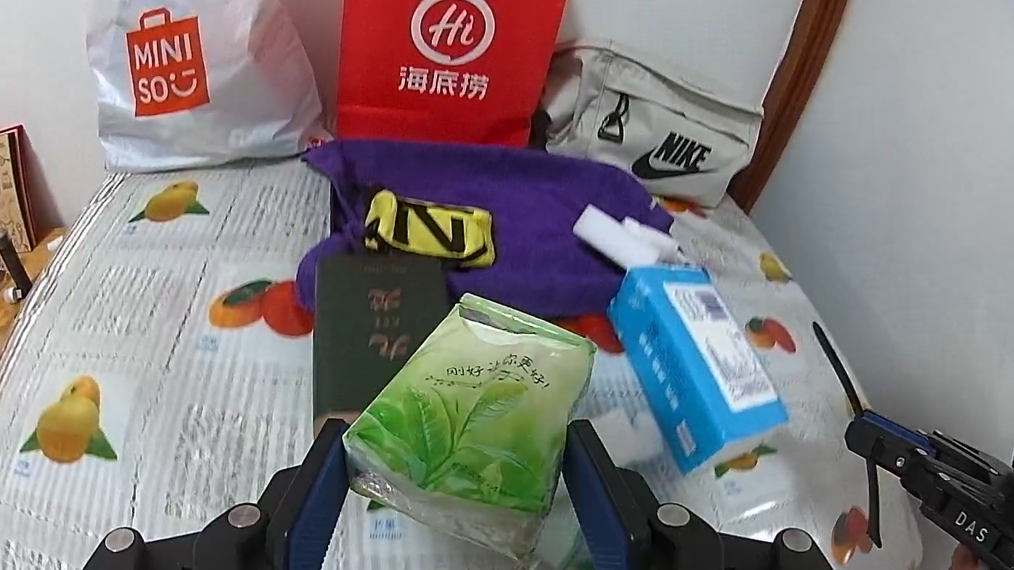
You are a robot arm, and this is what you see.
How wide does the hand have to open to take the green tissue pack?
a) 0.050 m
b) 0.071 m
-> a
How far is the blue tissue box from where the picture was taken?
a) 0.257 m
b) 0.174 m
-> a
